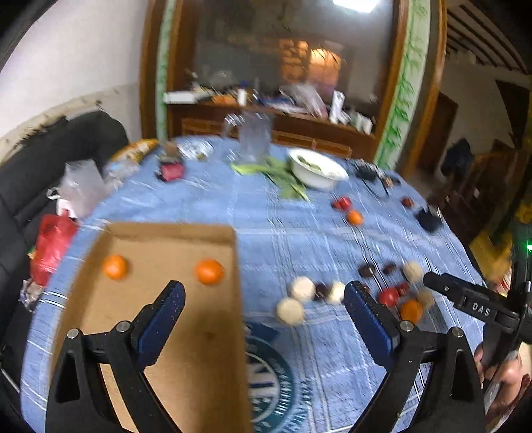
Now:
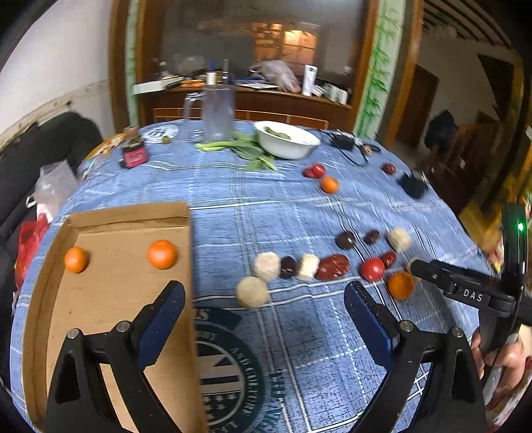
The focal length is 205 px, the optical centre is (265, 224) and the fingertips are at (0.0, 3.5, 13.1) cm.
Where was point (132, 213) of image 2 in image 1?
[176, 230]
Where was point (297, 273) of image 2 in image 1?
[327, 298]
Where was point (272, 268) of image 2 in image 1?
[307, 292]
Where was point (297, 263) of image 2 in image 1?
[327, 289]
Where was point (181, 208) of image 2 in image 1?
[227, 232]
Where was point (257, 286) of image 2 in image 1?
[293, 306]
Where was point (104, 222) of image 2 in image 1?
[145, 234]
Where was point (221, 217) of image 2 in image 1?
[260, 241]
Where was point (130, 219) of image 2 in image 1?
[174, 235]
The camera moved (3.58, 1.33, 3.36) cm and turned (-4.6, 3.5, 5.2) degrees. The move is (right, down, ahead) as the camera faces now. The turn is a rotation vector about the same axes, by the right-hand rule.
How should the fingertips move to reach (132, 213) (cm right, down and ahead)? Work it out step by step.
In image 1: (176, 230)
Lens distortion: too large to triangulate
Depth by eye ≈ 22.8 cm
Right of the camera ≈ -17.5 cm
Down from the camera ≈ -1.4 cm
Offset = (right, down, depth) - fingertips = (-17.5, -1.4, 22.8) - (0.0, 3.5, 13.1) = (-17.5, -4.9, 9.7) cm
Is that point where the fingertips would close? no
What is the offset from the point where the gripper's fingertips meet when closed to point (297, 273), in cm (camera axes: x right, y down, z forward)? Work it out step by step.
In image 1: (327, 298)
Lens distortion: too large to triangulate
Depth by eye ≈ 21.6 cm
Right of the camera ≈ 3.5 cm
Down from the camera ≈ 5.4 cm
Offset = (right, down, depth) - fingertips = (3.5, 5.4, 21.6) - (0.0, 3.5, 13.1) = (3.5, 1.9, 8.5) cm
Is that point where the fingertips would close? no
